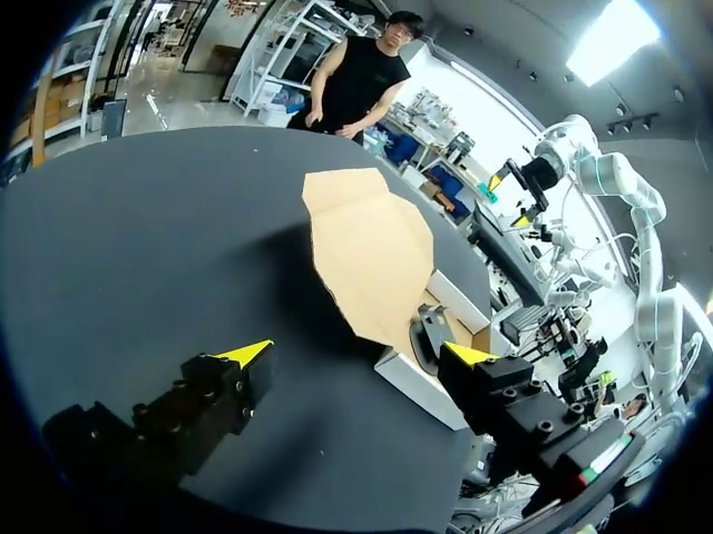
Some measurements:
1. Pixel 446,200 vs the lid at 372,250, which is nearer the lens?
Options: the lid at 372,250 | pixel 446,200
the lid at 372,250
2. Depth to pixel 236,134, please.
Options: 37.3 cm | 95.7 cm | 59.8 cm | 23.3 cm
37.3 cm
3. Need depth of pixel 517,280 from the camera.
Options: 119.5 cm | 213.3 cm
119.5 cm
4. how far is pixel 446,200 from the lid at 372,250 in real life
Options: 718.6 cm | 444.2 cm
444.2 cm
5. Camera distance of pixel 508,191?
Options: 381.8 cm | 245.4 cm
381.8 cm
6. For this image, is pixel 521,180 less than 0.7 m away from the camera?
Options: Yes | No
Yes
